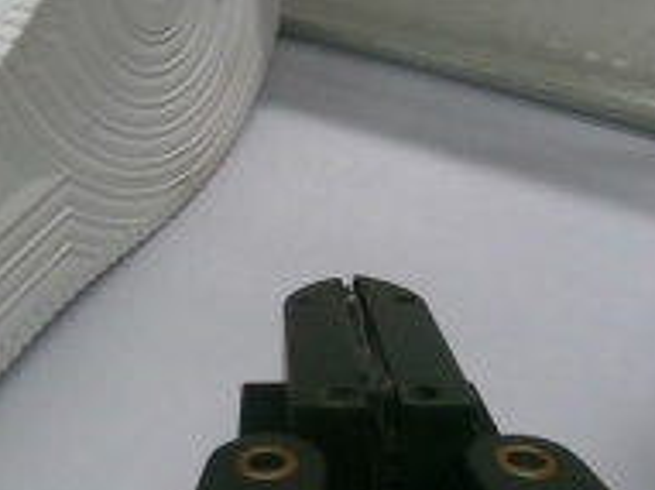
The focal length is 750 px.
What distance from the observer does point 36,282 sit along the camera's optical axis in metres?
0.22

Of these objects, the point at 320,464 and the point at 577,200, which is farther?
the point at 577,200

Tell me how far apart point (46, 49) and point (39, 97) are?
13 mm

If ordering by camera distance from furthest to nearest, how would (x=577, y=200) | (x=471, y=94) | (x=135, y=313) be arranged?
(x=471, y=94), (x=577, y=200), (x=135, y=313)

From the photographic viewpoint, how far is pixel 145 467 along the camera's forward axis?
0.676 ft

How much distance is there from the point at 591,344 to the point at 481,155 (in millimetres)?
86

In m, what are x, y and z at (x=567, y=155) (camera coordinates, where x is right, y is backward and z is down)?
(0.088, -0.283, -0.032)

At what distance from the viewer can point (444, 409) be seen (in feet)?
0.26

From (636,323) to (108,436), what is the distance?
0.539ft

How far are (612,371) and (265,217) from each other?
0.12 m

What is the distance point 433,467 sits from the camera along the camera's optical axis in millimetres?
78

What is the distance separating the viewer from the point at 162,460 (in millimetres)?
208

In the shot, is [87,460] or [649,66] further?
[649,66]

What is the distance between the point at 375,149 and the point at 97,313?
0.12 m

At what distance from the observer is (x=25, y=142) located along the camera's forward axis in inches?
7.91

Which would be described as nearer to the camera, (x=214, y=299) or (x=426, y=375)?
(x=426, y=375)

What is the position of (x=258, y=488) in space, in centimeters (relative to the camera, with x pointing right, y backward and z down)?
(-0.6, -6.7, 2.3)

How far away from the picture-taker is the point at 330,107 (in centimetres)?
30.4

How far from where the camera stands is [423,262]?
25.2cm

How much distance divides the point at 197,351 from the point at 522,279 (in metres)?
0.11

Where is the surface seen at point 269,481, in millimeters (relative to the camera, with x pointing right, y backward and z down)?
(-5, -68, 22)

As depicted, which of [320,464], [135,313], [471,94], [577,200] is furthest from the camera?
[471,94]

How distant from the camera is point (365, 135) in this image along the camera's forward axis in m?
0.29
